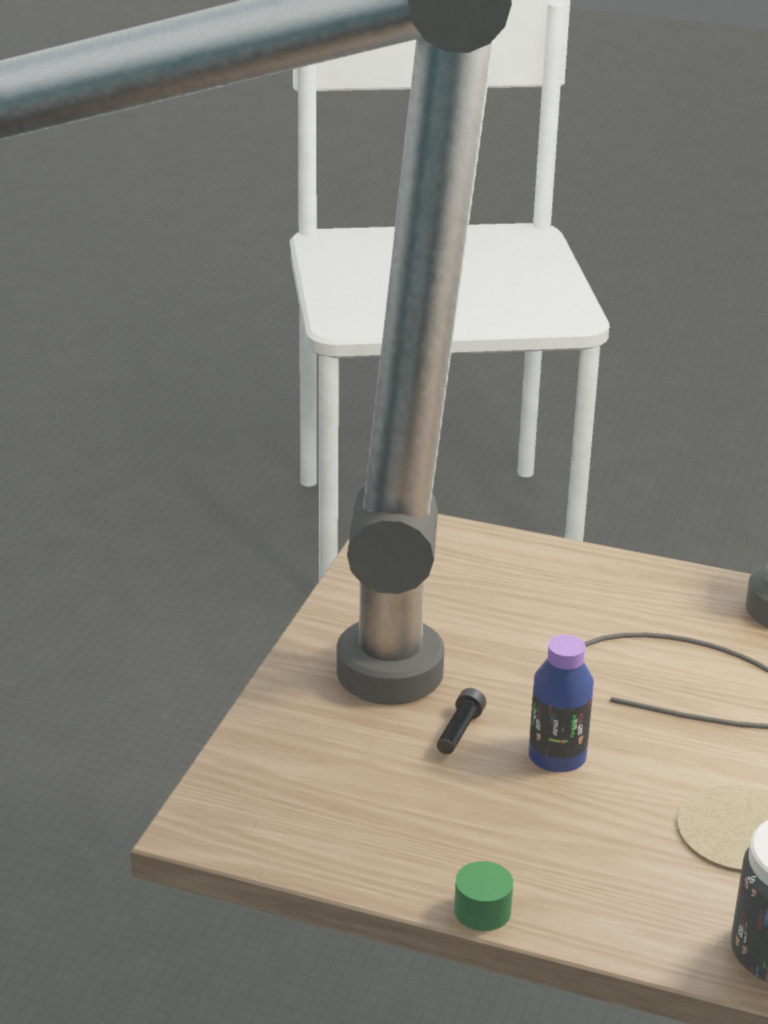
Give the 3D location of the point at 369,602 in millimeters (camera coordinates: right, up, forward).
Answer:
(-12, -78, 1551)

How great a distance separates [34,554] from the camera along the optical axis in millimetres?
2901

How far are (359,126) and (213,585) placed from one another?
2.194 m

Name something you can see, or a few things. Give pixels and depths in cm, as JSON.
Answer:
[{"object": "cylinder", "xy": [483, 896], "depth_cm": 133.0}, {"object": "bolt", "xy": [461, 718], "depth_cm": 153.1}]

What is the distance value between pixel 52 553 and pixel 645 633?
1459 mm

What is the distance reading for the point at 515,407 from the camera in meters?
3.368

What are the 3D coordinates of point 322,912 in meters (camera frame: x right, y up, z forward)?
(-0.047, -0.305, 1.373)

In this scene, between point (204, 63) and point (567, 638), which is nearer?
point (204, 63)

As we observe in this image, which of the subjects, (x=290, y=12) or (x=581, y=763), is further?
(x=581, y=763)

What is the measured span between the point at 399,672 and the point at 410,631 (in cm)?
3.7

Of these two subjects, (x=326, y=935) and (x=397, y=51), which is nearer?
(x=326, y=935)

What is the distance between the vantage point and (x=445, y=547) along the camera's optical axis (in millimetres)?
1801

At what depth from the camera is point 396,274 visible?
1.398 meters

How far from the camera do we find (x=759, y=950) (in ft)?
4.220

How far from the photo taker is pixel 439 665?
5.197 feet

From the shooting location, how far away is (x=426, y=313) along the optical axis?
1401 millimetres

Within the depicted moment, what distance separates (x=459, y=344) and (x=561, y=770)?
1.157m

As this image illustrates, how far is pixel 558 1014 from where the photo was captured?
207.7 cm
